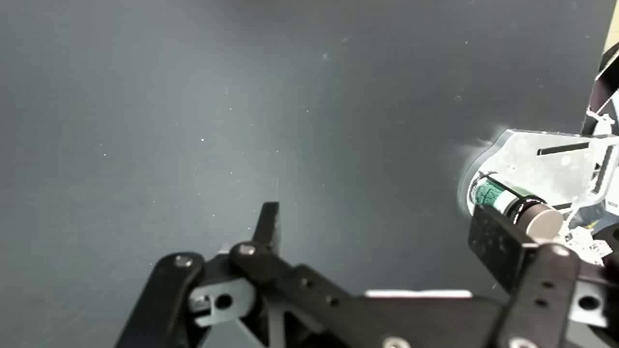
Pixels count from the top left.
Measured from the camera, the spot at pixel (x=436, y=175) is 22.4 inches away.
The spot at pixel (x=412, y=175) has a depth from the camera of 22.0 inches.
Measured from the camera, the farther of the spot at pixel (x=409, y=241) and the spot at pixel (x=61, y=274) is the spot at pixel (x=409, y=241).
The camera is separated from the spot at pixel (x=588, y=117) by 24.1 inches.
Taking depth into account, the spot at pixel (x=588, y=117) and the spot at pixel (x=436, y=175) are 11.7 inches apart.
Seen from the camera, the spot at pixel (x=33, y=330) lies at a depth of 20.6 inches.
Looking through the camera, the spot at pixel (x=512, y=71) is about 20.6 inches away.
